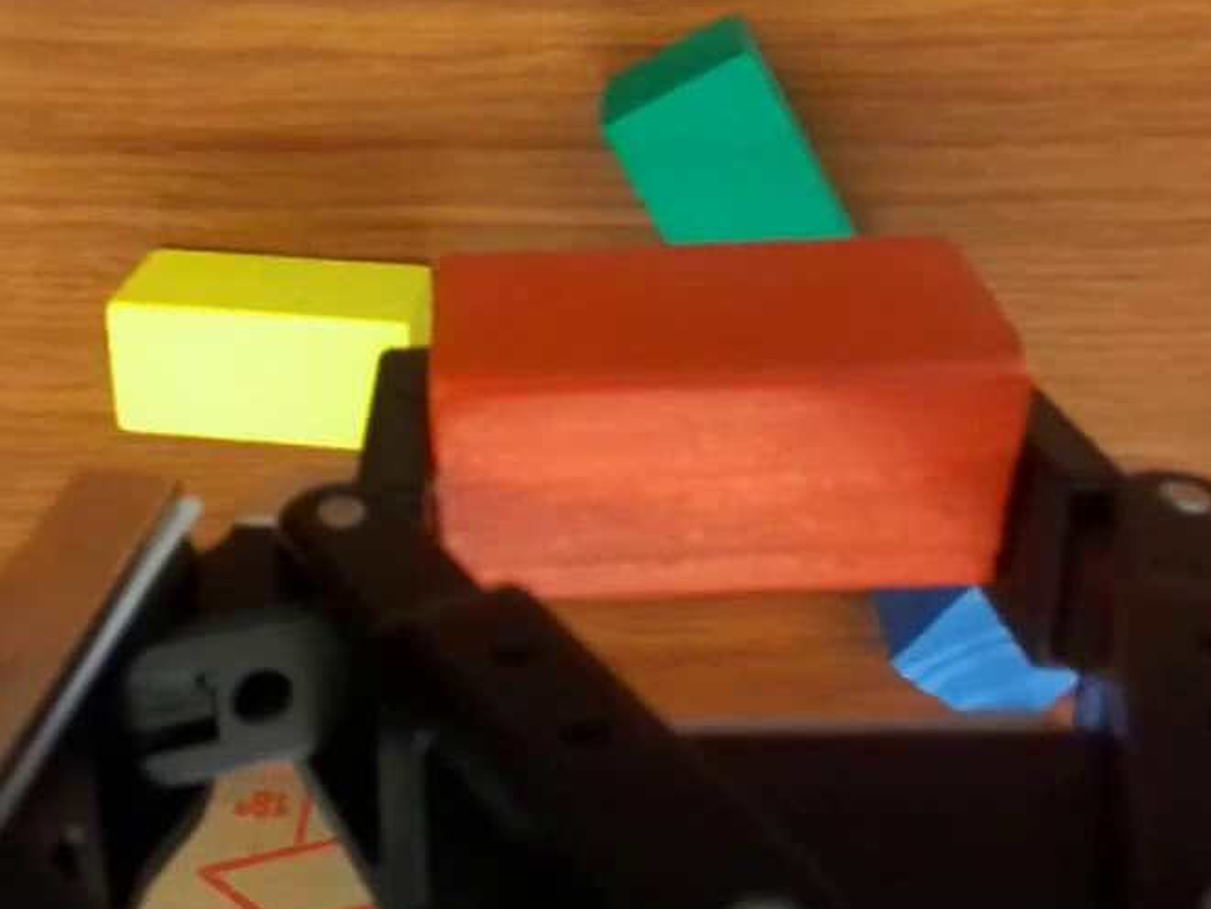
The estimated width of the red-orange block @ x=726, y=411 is 0.039 metres.
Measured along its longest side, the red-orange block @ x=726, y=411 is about 0.061 metres.
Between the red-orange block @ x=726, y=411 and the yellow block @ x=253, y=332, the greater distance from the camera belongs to the yellow block.
